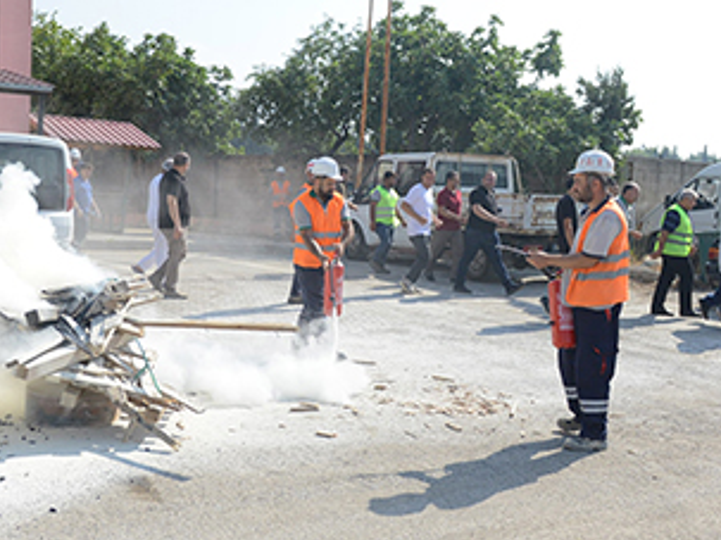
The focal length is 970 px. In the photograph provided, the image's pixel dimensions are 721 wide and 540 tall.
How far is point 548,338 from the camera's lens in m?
10.7

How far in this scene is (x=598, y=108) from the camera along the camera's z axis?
30.5 meters

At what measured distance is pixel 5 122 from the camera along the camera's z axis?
792 inches

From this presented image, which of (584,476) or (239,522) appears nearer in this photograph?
(239,522)

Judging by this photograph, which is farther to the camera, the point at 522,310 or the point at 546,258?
the point at 522,310

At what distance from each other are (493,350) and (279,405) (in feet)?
11.6

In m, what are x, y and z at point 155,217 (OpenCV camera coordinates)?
(-2.42, -0.62, 11.36)

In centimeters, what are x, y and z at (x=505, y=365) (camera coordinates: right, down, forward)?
(133, 88, 912)

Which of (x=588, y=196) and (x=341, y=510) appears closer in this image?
(x=341, y=510)

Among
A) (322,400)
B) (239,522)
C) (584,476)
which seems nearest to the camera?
(239,522)

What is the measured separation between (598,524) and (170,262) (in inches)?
302

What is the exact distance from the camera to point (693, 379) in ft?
29.5

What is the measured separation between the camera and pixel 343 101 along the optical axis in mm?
32328

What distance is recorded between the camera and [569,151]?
27017 millimetres

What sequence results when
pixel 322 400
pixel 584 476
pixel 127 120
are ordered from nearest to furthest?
1. pixel 584 476
2. pixel 322 400
3. pixel 127 120

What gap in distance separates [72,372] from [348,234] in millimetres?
3840

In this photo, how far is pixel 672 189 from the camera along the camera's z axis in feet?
91.1

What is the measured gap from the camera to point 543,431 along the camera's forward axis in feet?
22.2

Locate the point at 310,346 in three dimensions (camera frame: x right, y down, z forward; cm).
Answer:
(-42, 63, 806)

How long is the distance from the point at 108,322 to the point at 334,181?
2976mm

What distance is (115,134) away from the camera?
28500mm

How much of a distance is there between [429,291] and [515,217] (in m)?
2.34

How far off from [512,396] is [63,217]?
6.17 metres
